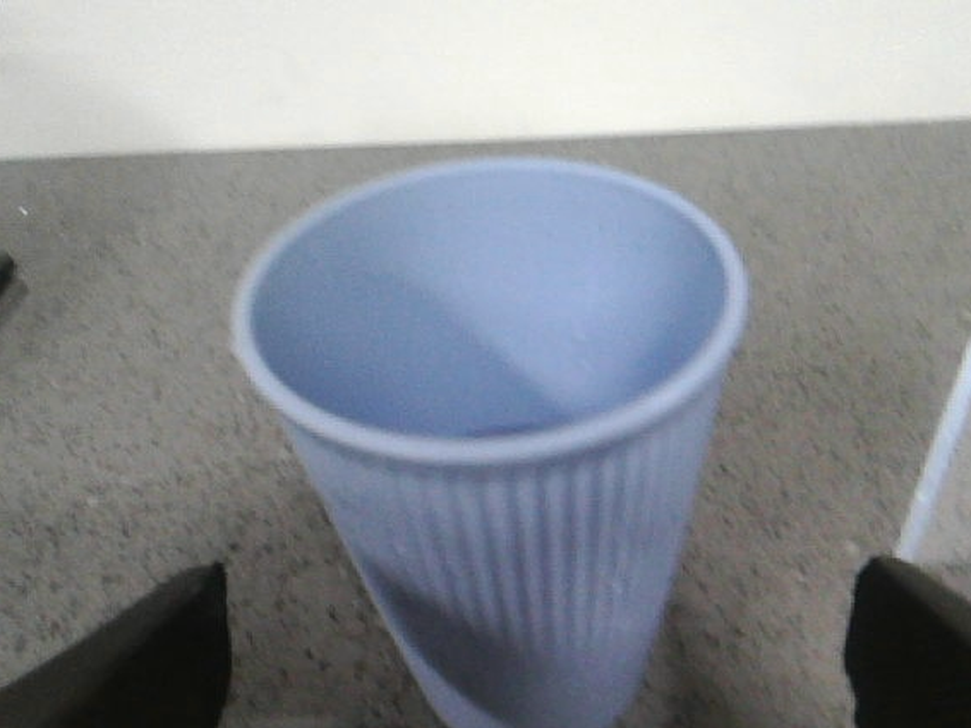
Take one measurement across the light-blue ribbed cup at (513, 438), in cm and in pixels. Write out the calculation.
Actual size ≈ 7.5 cm
Opposite edges: (340, 534), (744, 312)
Size in the image = √((744 − 340)² + (534 − 312)²) = 461 px
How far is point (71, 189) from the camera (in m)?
0.40
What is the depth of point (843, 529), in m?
0.23
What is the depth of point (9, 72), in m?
0.41
